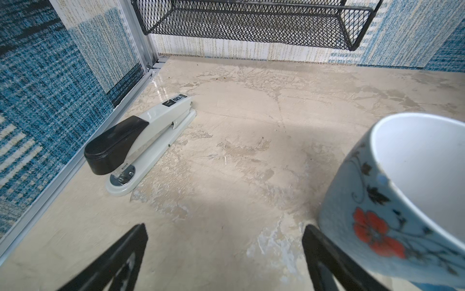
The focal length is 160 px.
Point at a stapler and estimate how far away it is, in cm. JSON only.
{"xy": [125, 152], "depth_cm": 17.5}
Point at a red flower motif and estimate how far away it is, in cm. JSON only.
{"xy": [370, 226], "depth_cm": 9.1}
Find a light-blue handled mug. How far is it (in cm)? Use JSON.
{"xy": [391, 216], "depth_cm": 7.8}
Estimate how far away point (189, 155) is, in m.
0.220
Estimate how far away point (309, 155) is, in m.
0.214
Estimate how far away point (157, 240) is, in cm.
15.9
